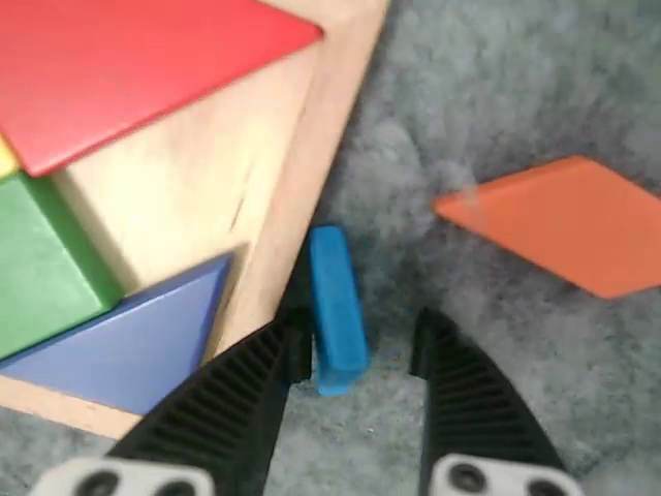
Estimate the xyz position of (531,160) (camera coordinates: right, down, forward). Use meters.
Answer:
(0.044, -0.020, 0.109)

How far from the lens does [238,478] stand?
80 mm

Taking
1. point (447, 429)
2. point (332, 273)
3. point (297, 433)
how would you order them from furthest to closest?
point (297, 433), point (332, 273), point (447, 429)

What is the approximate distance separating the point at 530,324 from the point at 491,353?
13 mm

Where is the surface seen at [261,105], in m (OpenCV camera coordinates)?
(-0.017, -0.032, 0.104)

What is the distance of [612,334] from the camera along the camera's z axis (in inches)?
4.78

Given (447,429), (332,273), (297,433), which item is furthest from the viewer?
(297,433)

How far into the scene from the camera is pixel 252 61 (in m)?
0.095

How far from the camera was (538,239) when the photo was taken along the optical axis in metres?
0.106

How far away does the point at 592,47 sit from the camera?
10.2 centimetres

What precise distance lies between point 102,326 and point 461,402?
8.5cm

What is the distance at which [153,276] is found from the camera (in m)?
0.116

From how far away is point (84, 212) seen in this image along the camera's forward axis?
11.1cm

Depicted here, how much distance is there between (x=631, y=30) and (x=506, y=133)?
0.109 feet

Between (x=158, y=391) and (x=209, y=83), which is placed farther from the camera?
(x=158, y=391)

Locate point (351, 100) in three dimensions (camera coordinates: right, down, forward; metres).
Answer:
(0.002, -0.031, 0.098)

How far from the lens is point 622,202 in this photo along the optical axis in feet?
0.339

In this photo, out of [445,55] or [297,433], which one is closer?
[445,55]

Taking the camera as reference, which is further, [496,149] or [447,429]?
[496,149]

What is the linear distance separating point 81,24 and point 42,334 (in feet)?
0.234

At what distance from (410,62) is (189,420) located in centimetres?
8.6

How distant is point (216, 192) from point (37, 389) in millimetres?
69

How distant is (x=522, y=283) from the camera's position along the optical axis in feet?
0.386
